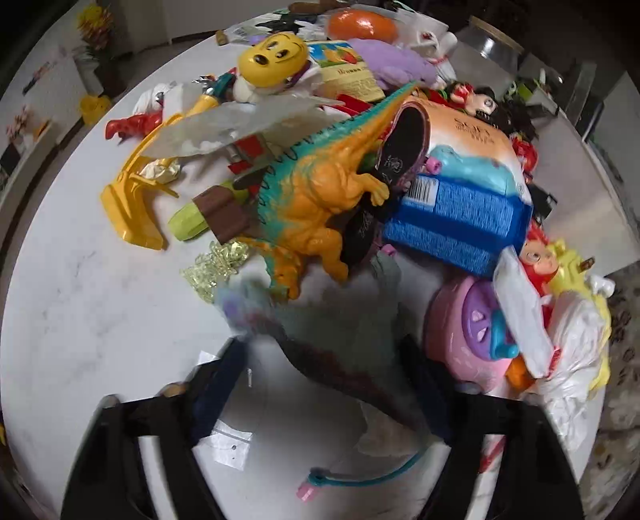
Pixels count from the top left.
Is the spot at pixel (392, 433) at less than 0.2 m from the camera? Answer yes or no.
Yes
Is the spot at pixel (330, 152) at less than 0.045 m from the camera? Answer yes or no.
No
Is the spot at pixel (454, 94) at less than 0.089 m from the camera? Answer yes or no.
No
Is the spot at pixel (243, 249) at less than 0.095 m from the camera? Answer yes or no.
No
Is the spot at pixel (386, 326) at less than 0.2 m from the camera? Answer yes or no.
Yes
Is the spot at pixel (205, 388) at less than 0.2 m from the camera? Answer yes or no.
Yes
